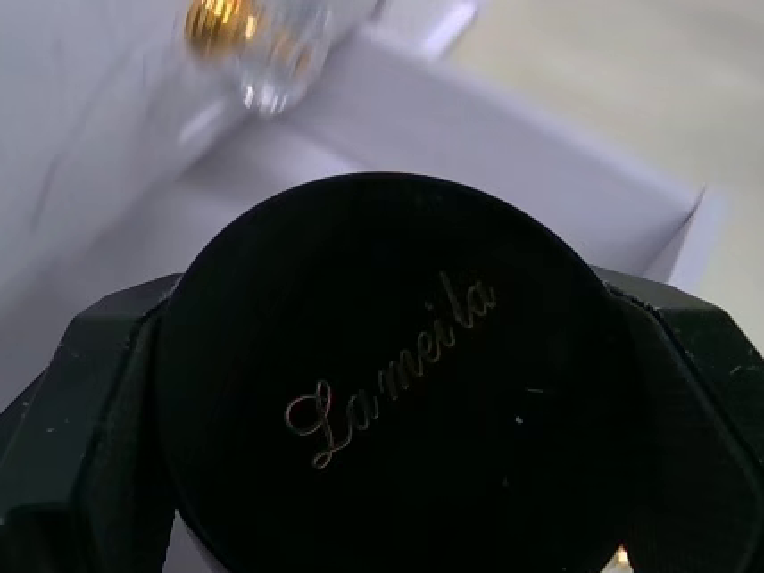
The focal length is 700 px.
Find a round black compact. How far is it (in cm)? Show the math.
Pixel: (395, 368)
Edge pixels: (157, 418), (631, 418)
Span in the image = 631 - 157 = 474 px
Actual span ≈ 4.9 cm
Distance from the camera = focal length * actual span / span in the image = 700 * 4.9 / 474 = 7.2 cm
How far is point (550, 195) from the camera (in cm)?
16.9
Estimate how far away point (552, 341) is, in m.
0.077
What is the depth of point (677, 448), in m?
0.067
